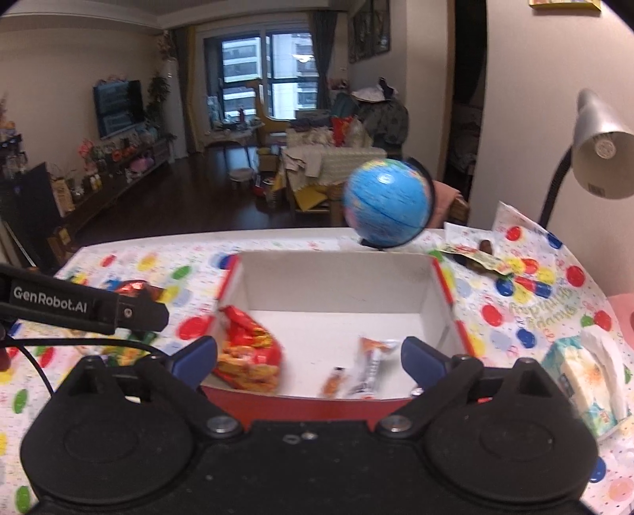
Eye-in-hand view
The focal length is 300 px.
Along the camera's viewing axis, pixel (284, 210) is 8.0 feet out.
The distance from pixel (284, 210) to pixel (338, 44) is 10.6 feet.
Between pixel (338, 44) and pixel (105, 73), the lens is nearest to pixel (105, 73).
Comparing pixel (165, 181) and pixel (349, 161), the smaller distance from the camera belongs to pixel (349, 161).
Between pixel (245, 136) and pixel (501, 218), the object deeper in the scene is pixel (245, 136).
Pixel (165, 181) and pixel (105, 73) sit about 5.8 feet from each other.
